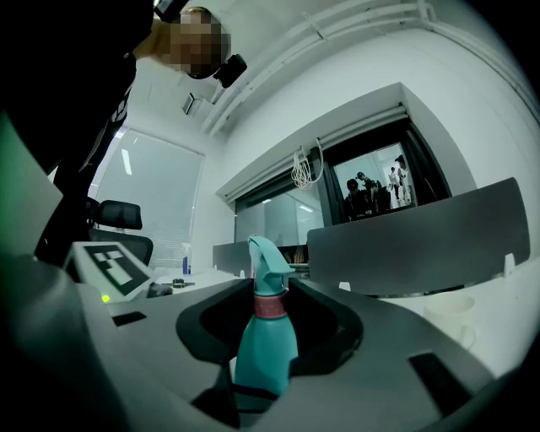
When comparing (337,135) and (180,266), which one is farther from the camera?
(180,266)

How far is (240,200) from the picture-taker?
189.2cm

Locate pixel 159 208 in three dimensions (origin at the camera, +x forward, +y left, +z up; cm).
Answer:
(121.0, 128.5, 9.5)

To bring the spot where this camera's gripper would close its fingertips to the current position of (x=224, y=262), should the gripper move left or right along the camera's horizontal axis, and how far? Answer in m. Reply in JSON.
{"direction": "left", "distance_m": 0.401}

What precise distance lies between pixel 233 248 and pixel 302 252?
26.31 inches

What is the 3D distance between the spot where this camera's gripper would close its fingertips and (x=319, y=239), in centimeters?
39.6

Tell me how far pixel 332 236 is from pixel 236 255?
27.37 inches

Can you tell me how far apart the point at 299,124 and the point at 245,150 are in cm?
68.8

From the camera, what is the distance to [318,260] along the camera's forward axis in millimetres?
442

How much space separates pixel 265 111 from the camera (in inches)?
48.68

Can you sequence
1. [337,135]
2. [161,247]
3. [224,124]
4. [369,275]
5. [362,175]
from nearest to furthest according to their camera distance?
[369,275]
[337,135]
[362,175]
[161,247]
[224,124]

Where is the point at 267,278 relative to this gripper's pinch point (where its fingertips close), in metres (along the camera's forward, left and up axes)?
(-0.014, -0.004, 0.006)

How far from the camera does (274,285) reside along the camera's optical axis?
0.300 ft

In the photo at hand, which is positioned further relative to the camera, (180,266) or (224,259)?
(180,266)

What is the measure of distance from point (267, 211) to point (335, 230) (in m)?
1.23

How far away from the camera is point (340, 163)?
3.373 ft

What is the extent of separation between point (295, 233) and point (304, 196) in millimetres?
382

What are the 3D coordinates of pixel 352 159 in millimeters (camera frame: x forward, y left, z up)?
(961, -716, 512)

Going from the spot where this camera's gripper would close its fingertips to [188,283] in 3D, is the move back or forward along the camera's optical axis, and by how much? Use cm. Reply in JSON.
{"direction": "forward", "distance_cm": 45.9}

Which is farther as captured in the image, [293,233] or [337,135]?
[293,233]

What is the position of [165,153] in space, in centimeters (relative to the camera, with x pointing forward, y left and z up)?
(128.5, 136.3, 81.9)

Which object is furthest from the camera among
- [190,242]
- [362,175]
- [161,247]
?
[190,242]

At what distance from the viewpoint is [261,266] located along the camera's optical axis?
9.7 cm

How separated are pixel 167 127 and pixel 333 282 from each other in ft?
7.88

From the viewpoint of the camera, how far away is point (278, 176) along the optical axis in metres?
1.26

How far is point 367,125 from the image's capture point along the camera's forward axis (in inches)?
25.27

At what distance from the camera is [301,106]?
843mm
